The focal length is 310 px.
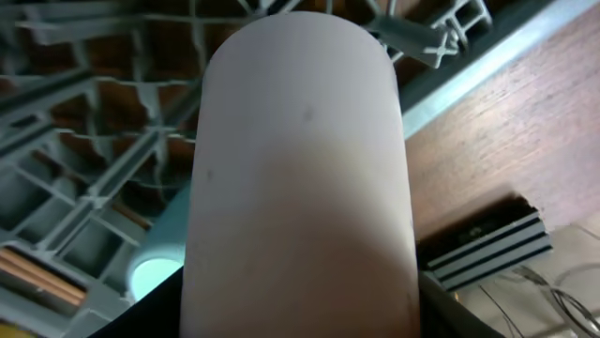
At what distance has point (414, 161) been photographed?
0.807 feet

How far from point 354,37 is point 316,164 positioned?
0.138ft

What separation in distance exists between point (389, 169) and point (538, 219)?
26.0cm

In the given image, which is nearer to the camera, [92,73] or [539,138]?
[92,73]

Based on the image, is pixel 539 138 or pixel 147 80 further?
pixel 539 138

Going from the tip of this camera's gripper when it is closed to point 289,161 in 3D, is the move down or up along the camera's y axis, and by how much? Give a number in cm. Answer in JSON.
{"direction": "up", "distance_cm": 3.6}

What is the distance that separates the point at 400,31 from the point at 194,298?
0.466ft

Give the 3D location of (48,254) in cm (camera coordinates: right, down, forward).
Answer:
(-13.4, 4.6, 16.2)

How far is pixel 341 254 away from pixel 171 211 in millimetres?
144

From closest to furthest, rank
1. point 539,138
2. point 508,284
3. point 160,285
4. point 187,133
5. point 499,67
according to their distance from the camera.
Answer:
point 160,285 < point 499,67 < point 187,133 < point 539,138 < point 508,284

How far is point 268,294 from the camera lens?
60mm

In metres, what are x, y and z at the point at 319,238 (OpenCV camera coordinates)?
(0.005, 0.015, 0.063)

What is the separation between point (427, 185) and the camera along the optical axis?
10.15 inches

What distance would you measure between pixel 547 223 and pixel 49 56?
416mm

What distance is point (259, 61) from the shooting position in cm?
8.0

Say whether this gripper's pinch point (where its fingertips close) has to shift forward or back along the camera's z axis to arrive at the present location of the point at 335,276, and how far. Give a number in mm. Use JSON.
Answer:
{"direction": "back", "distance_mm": 33}

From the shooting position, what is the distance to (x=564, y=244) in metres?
1.227

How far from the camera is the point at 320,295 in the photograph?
0.060 metres

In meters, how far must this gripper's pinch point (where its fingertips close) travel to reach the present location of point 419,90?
0.148

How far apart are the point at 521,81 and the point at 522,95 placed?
11 mm

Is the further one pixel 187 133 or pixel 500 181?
pixel 500 181

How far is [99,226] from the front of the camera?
0.253 meters

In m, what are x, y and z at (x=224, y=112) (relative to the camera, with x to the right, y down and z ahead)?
(-0.019, -0.014, 0.078)

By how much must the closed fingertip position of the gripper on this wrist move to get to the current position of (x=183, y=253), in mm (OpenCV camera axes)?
(-56, 7, 55)

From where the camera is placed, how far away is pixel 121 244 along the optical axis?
0.255 meters

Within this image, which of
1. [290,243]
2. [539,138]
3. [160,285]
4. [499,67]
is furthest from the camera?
[539,138]

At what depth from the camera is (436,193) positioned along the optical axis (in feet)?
0.861
